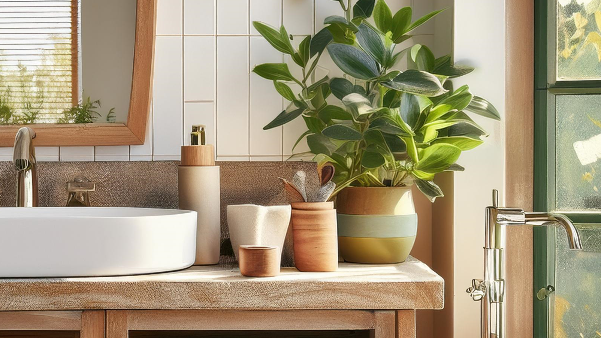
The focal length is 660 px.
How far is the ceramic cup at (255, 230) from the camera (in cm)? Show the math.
Opposite edges: (226, 218), (290, 218)
Real size ≈ 12.0 cm
Size in the image = 290 - 226 = 64 px
Depth = focal length · real size / size in the image = 660 · 12.0 / 64 = 123.8 cm
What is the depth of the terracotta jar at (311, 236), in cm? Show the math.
Opposite edges: (313, 202), (316, 271)
Real size ≈ 13.2 cm
Size in the image = √((316 - 313)² + (271 - 202)²) = 69 px
Depth = focal length · real size / size in the image = 660 · 13.2 / 69 = 126.3 cm
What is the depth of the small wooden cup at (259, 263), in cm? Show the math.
Opposite edges: (238, 261), (279, 261)
Real size ≈ 7.4 cm
Size in the image = 279 - 238 = 41 px
Depth = focal length · real size / size in the image = 660 · 7.4 / 41 = 119.1 cm
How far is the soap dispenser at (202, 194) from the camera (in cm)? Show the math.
Opposite edges: (198, 125), (200, 264)
Real size ≈ 28.2 cm
Size in the image = √((200 - 198)² + (264 - 125)²) = 139 px
Depth = focal length · real size / size in the image = 660 · 28.2 / 139 = 133.9 cm
